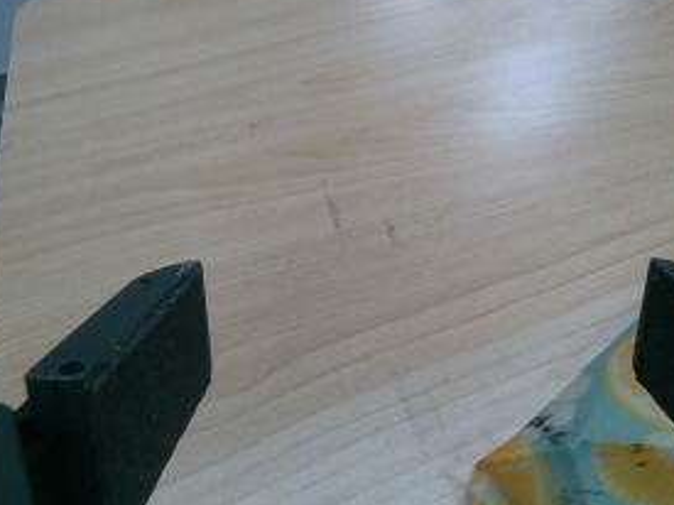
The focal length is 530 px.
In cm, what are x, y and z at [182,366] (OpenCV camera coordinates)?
(-2.5, 1.9, 8.8)

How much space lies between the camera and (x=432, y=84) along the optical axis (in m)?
0.288

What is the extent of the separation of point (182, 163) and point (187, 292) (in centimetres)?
18.8

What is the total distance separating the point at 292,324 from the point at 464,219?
3.39 inches

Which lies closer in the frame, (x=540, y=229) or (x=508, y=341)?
(x=508, y=341)

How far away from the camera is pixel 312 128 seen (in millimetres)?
273

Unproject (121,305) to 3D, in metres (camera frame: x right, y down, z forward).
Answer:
(-0.033, 0.008, 0.083)

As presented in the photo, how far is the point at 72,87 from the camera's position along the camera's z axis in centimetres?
31.5

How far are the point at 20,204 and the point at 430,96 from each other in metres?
0.208

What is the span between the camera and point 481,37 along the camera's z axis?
31.2 cm

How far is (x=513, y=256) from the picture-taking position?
0.694 feet

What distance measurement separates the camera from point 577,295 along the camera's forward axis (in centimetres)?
19.8

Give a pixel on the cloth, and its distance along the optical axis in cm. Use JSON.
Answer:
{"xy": [633, 454], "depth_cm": 13.2}

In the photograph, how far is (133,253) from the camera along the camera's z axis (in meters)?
0.231

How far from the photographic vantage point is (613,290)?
0.198m

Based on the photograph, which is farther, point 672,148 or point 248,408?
point 672,148

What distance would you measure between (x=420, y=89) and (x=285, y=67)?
0.080 metres

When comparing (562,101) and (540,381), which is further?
(562,101)
